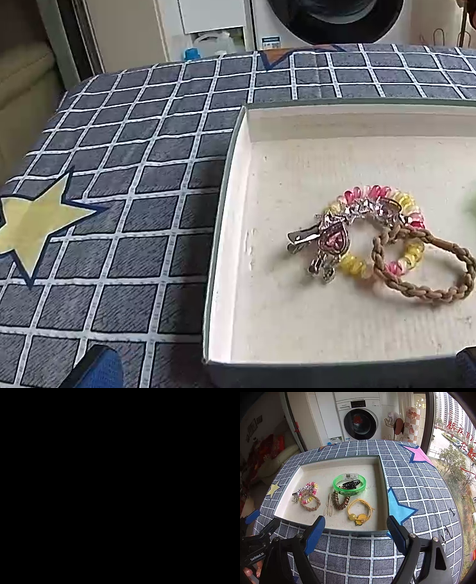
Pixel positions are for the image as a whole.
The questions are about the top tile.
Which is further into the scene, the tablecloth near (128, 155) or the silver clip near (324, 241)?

tablecloth

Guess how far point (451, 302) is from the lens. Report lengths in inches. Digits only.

7.2

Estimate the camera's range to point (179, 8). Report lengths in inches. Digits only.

53.6

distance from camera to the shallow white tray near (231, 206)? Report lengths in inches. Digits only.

9.4

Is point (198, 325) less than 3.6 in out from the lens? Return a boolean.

false

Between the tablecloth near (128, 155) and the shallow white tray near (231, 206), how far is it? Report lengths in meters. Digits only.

0.146

